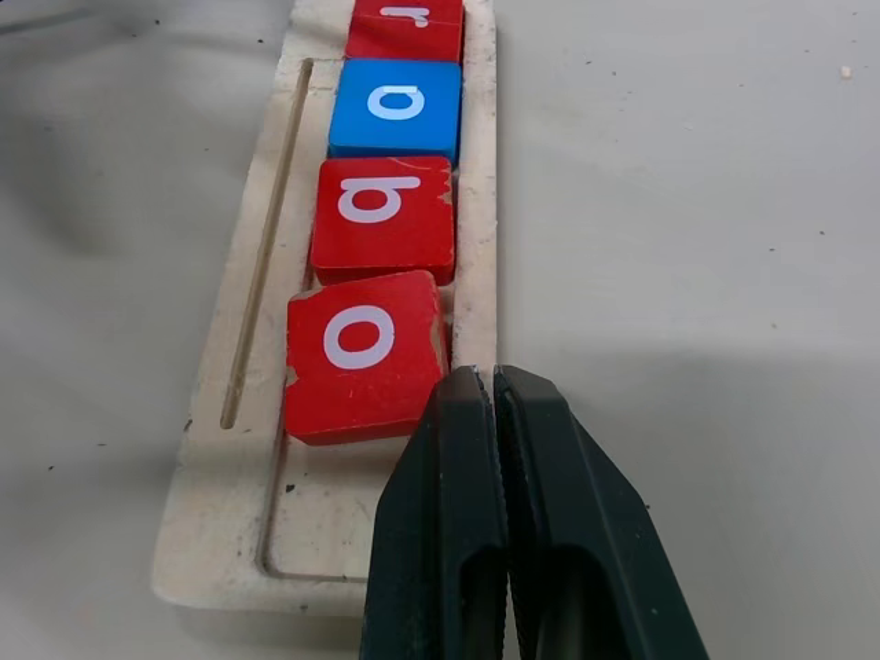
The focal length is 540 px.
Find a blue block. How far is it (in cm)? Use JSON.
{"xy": [395, 109], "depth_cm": 13.6}
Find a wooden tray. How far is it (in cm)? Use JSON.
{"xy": [249, 542], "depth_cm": 9.7}
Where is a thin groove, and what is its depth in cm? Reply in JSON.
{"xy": [255, 296], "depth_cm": 11.9}
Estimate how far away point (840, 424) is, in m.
0.111
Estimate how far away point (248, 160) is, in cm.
14.5
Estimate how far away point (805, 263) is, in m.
0.131
